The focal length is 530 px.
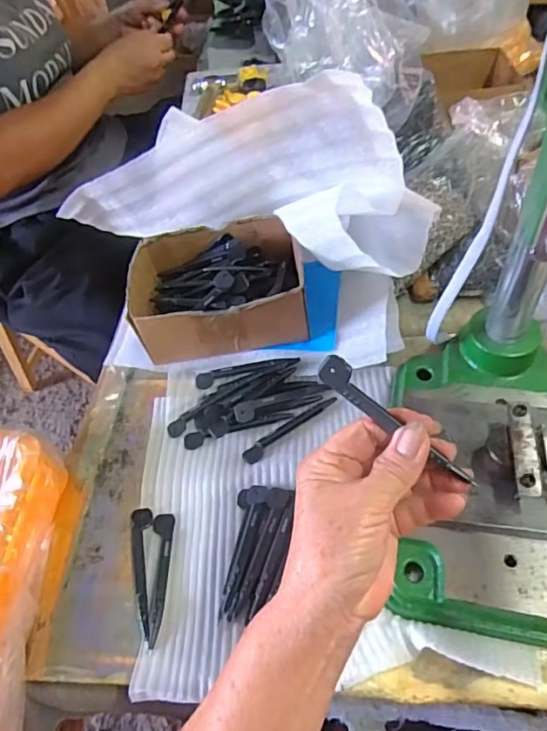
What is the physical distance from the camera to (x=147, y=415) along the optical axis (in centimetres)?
48.9

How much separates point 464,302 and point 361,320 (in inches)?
4.75

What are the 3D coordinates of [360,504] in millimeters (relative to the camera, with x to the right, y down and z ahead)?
(43, 68, 261)

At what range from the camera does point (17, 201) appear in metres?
0.767

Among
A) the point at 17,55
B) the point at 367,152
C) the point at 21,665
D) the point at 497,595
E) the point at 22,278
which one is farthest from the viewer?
the point at 22,278

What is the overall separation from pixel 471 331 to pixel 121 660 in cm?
36.6

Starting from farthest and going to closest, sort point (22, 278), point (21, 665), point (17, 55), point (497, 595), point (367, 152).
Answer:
point (22, 278)
point (17, 55)
point (367, 152)
point (21, 665)
point (497, 595)

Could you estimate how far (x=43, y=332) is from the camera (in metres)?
0.733

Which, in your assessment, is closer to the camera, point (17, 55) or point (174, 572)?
point (174, 572)

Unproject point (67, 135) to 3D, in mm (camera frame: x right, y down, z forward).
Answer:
(-278, -310, 718)

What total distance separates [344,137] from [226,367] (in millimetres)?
229

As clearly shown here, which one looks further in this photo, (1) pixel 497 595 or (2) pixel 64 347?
(2) pixel 64 347

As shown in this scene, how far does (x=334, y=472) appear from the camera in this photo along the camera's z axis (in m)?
0.283

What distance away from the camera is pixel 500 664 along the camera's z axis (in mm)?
340

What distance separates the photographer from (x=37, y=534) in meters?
0.426

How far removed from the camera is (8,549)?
39.5cm

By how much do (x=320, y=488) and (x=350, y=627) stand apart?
68 millimetres

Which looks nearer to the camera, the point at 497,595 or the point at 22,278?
the point at 497,595

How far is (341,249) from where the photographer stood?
1.514ft

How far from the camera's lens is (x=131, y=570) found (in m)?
0.406

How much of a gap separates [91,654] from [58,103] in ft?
2.132

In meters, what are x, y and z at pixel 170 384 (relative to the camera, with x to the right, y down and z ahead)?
(-0.097, 0.018, 0.499)

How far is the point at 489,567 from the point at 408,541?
0.177ft
